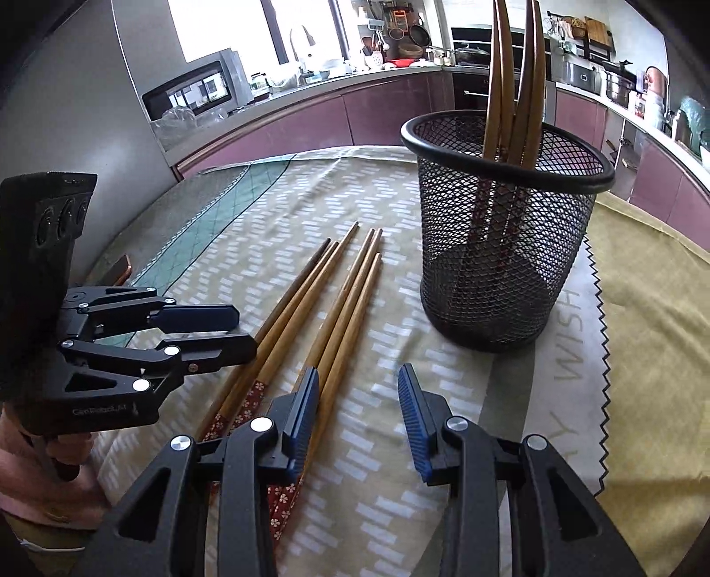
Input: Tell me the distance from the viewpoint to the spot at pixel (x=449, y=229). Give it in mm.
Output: 96
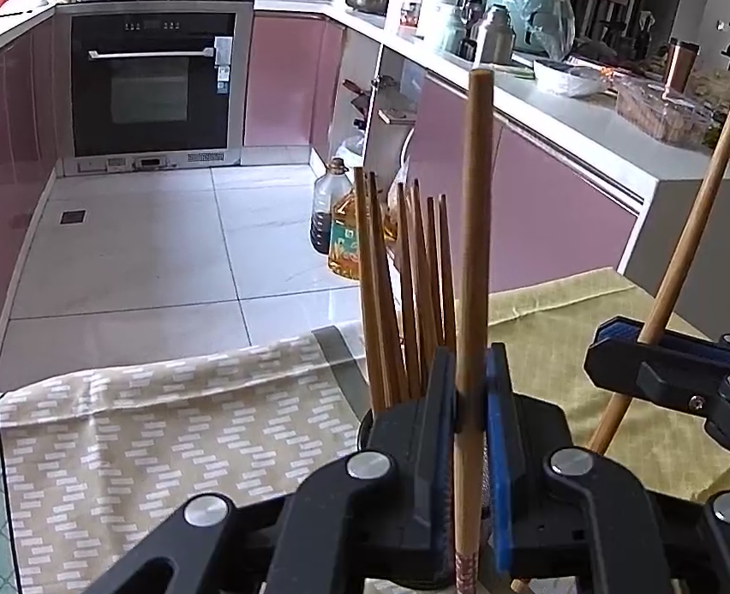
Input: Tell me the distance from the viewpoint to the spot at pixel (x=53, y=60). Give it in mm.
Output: 1808
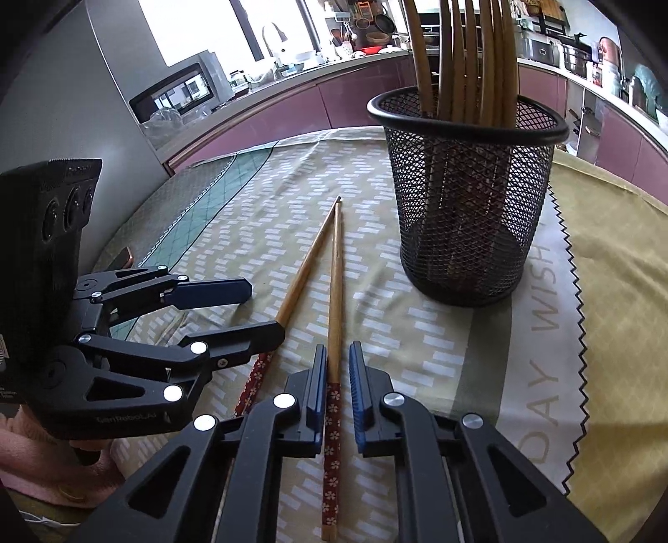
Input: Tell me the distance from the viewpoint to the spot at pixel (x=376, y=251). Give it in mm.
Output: 169
